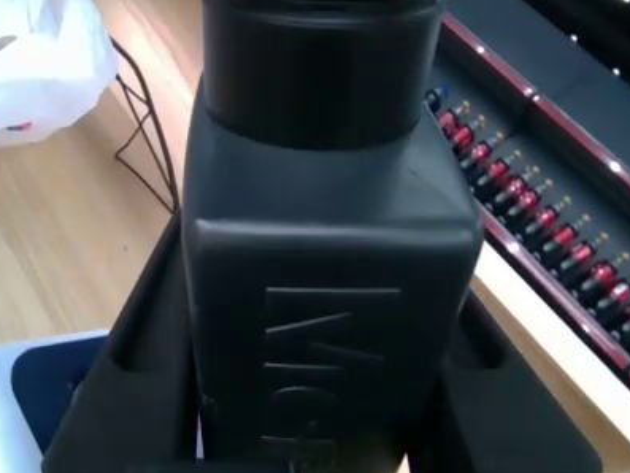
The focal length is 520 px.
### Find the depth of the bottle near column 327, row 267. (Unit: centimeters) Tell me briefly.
The bottle near column 327, row 267 lies at roughly 5.8 centimeters from the camera.

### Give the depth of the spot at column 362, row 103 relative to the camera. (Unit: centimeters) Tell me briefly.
Measured from the camera, the spot at column 362, row 103 is 6.4 centimeters away.

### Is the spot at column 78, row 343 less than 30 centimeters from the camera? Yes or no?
Yes

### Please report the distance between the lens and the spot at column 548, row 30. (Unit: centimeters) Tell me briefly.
Looking through the camera, the spot at column 548, row 30 is about 204.9 centimeters away.

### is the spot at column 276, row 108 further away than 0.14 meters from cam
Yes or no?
No

